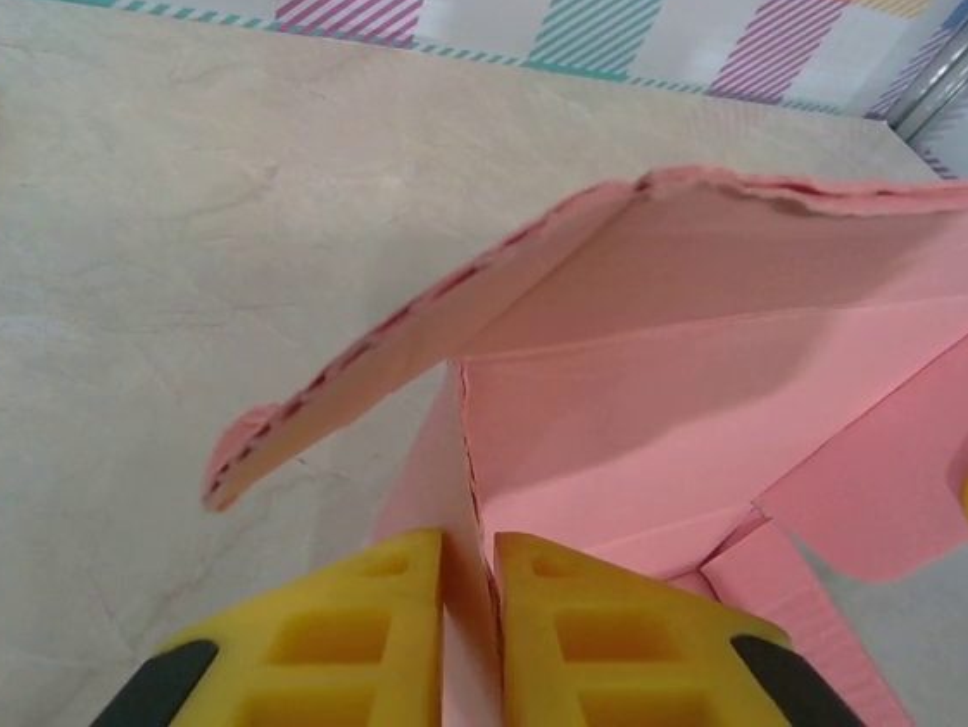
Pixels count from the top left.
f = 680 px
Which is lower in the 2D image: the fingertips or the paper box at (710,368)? The fingertips are lower in the 2D image.
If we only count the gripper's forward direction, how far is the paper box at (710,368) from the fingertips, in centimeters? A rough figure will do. 3 cm more.
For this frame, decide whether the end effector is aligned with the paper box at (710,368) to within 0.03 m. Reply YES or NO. NO
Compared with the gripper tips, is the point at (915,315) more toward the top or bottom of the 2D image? The point at (915,315) is closer to the top edge than the gripper tips.
